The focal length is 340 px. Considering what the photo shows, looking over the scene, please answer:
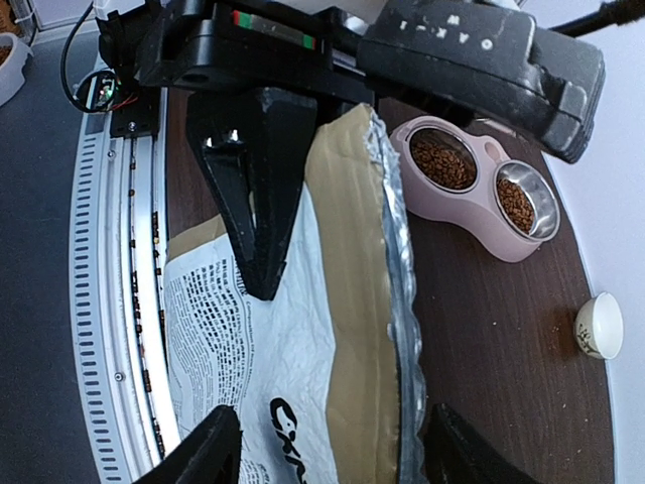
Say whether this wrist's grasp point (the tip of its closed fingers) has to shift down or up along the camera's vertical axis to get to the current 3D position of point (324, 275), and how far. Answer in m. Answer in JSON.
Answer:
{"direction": "up", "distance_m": 0.043}

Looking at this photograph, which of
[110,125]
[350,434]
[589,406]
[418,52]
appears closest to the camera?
[418,52]

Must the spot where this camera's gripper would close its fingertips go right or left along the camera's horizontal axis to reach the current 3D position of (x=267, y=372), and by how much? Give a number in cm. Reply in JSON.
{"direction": "left", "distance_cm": 2.4}

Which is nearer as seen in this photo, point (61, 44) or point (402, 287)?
point (402, 287)

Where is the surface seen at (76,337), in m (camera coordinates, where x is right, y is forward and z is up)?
(-0.280, 0.300, -0.109)

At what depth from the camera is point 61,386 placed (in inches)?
10.88

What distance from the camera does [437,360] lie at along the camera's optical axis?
407mm

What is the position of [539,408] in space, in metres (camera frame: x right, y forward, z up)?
(0.336, 0.423, -0.267)

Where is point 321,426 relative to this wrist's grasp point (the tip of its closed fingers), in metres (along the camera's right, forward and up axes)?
(-0.003, 0.004, -0.003)

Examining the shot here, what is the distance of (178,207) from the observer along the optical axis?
0.385 m

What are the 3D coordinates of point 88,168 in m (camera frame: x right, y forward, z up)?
(-0.310, 0.363, 0.092)

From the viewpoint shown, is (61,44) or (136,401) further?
(61,44)

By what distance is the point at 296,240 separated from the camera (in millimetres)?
116

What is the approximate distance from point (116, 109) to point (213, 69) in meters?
0.424

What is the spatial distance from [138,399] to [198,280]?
25.0 cm

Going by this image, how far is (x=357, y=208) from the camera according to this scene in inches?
3.82

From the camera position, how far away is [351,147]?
9.9cm

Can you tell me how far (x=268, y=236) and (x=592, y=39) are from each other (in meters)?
0.752

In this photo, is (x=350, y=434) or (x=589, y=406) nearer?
(x=350, y=434)

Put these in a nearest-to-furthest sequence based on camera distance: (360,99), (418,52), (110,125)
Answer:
(418,52) → (360,99) → (110,125)

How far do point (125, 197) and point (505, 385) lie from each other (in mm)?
574

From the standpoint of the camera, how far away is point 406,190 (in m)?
0.450

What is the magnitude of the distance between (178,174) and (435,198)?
334 mm

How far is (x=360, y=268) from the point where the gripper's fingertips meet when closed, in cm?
4.7

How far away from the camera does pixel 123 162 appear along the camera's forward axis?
381mm

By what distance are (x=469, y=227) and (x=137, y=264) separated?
1.472 ft

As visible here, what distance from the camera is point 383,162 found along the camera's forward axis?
0.093 metres
